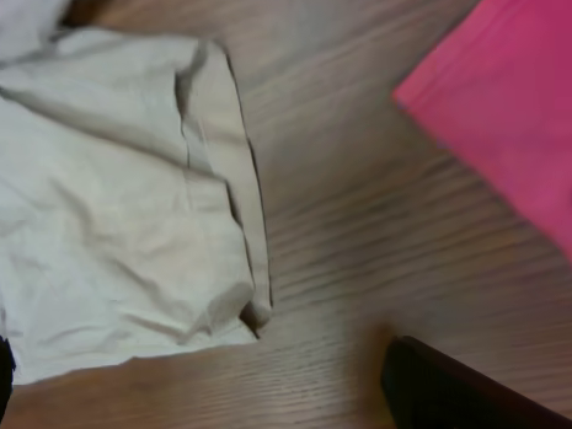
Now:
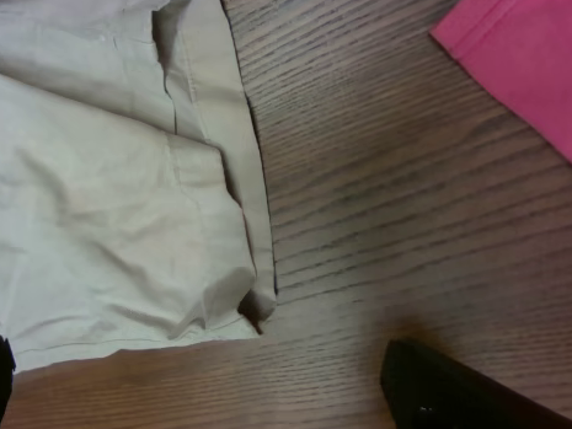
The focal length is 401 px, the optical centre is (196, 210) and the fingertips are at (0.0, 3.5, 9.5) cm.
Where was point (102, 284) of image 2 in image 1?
[119, 296]
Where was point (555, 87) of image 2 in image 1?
[486, 138]
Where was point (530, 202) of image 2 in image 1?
[475, 227]
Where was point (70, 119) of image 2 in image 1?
[99, 154]
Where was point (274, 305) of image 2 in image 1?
[270, 315]
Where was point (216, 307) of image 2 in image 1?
[220, 315]
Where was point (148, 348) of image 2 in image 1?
[158, 355]
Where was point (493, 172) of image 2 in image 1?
[445, 204]
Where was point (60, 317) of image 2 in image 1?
[79, 327]
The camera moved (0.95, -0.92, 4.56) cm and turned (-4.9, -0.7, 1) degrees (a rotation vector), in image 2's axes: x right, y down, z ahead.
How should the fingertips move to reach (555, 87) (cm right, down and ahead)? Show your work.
In image 1: (486, 138)
Lens distortion: small
Corrected for the turn = (486, 138) rotated by (4.9, 0.7, -1) degrees = (498, 96)
Parallax in x = 498 - 555 = -57 px
Pixels from centre = 498 - 196 = 302 px
Depth = (focal length * move right - pixels from centre * move ahead) / parallax = (401 * 0.95 - 302 * 4.56) / (-57) = (380.95 - 1377.12) / (-57) = -996.17 / (-57) = 17.5 cm
Right of the camera: about 15.9 cm
Down from the camera: about -5.5 cm
From the fingertips = (right, down, depth) - fingertips = (15.9, -5.5, 17.5) - (0.0, 3.5, 9.5) = (15.9, -9.0, 8.0) cm
Between the fingers? no
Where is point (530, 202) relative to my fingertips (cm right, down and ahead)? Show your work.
In image 1: (475, 227)
Lens distortion: small
Corrected for the turn = (475, 227) rotated by (4.9, 0.7, -1) degrees = (482, 188)
Parallax in x = 482 - 530 = -48 px
Pixels from centre = 482 - 196 = 286 px
Depth = (focal length * move right - pixels from centre * move ahead) / parallax = (401 * 0.95 - 286 * 4.56) / (-48) = (380.95 - 1304.16) / (-48) = -923.21 / (-48) = 19.2 cm
Right of the camera: about 16.2 cm
Down from the camera: about -0.4 cm
From the fingertips = (right, down, depth) - fingertips = (16.2, -0.4, 19.2) - (0.0, 3.5, 9.5) = (16.2, -3.9, 9.7) cm
Between the fingers? no
